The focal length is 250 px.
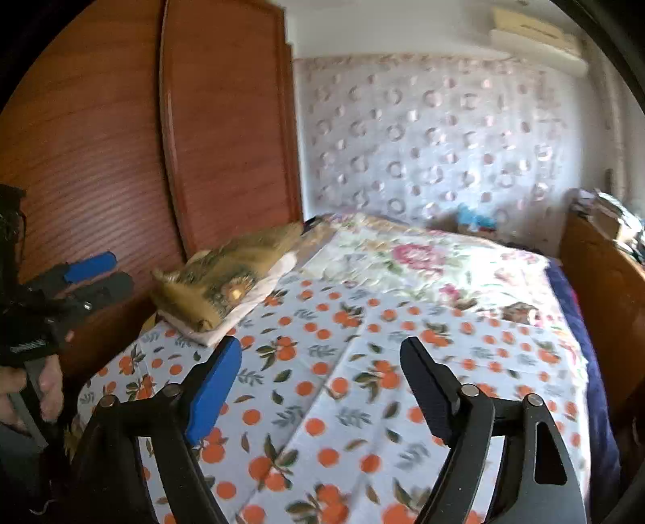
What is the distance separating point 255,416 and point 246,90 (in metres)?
1.155

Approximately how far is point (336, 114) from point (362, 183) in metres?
0.622

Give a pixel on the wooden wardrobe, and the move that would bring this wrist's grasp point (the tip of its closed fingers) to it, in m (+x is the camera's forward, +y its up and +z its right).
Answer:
(226,121), offset (0.697, 0.661, -0.371)

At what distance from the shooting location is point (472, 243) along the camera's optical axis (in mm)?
1238

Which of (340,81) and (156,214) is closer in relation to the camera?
(156,214)

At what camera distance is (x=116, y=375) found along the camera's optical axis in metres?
0.303

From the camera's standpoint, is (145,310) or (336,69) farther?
(336,69)

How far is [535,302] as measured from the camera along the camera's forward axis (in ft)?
2.580

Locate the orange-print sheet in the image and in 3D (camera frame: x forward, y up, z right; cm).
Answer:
[363, 363], at (34.5, -11.9, 6.1)

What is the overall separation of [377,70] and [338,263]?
1.593 m

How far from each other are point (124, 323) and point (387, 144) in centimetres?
197.2

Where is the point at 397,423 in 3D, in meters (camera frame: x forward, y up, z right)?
(0.259, -0.171, 0.092)

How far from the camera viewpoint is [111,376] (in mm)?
300

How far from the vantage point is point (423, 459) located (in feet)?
0.700

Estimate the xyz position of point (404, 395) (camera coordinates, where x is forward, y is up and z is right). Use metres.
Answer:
(0.292, -0.149, 0.108)

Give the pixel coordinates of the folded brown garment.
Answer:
(226, 282)

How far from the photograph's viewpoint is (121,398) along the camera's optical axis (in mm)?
269

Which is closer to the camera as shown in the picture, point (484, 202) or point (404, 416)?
point (404, 416)

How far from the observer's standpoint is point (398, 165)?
1.774 m

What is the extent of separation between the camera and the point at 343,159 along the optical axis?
1946 millimetres
